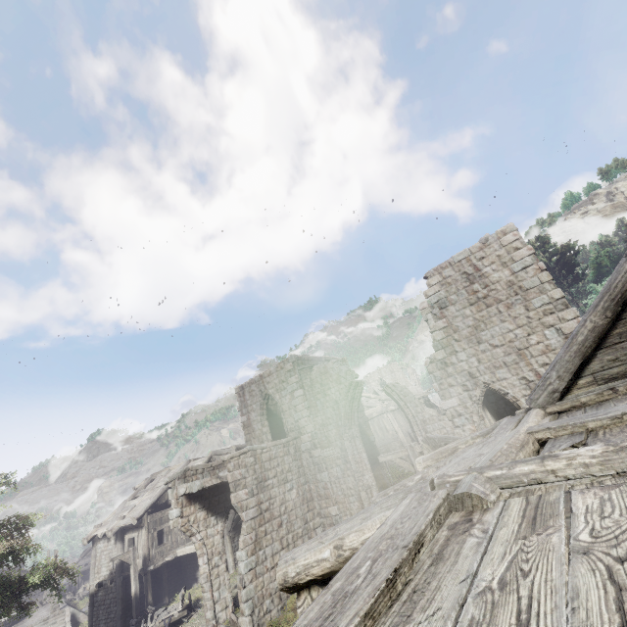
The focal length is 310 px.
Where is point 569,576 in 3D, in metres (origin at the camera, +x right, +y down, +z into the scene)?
(1.05, 1.07, 1.28)

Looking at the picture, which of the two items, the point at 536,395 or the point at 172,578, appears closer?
the point at 536,395

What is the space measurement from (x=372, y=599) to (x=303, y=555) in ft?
9.05

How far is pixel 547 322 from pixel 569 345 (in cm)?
760

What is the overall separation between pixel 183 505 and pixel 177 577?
576 inches

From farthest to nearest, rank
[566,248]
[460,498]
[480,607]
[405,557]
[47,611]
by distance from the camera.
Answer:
[566,248], [47,611], [460,498], [405,557], [480,607]

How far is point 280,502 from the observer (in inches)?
603

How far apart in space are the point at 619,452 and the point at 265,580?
606 inches

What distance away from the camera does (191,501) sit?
50.5 ft

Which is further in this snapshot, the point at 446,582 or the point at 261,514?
the point at 261,514

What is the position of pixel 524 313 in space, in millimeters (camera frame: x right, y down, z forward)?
(8523, 20, 12656)

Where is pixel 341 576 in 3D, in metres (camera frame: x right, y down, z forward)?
(0.16, 1.55, 1.84)

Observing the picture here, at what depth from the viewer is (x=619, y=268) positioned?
218 inches

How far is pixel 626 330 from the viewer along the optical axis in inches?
219

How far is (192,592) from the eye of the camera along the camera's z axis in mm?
22094

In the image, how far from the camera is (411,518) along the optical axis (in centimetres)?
233

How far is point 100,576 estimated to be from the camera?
21469 mm

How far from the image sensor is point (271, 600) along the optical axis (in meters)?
12.9

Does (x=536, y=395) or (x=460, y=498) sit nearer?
(x=460, y=498)

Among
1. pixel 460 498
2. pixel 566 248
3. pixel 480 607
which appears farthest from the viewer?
pixel 566 248

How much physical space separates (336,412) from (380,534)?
15.6 meters

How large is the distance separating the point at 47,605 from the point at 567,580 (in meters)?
49.8

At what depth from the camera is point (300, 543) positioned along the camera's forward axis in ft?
49.4
